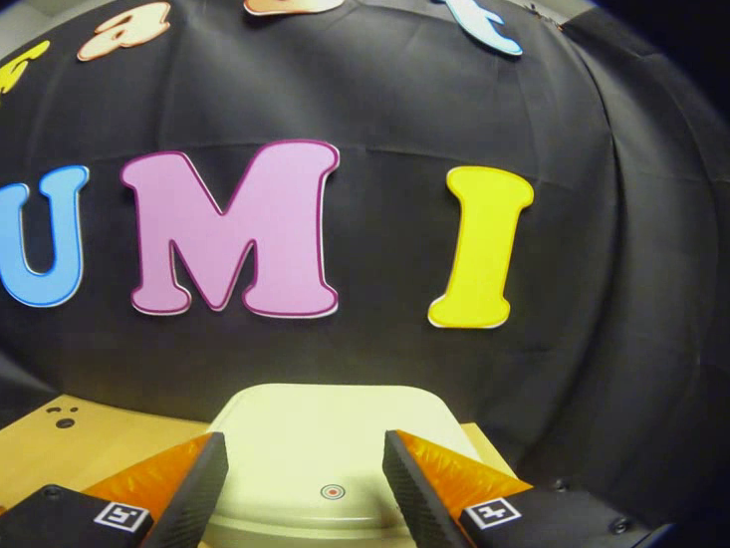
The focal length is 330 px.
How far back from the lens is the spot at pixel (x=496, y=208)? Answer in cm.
47.7 cm, roughly.

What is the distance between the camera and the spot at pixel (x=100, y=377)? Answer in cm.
Estimated at 50.3 cm.

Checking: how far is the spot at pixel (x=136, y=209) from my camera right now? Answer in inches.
Maybe 16.0 in.

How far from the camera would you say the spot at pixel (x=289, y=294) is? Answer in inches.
18.7 in from the camera.

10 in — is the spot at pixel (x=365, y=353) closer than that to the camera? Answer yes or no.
no

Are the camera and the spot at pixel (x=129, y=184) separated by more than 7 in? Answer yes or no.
yes

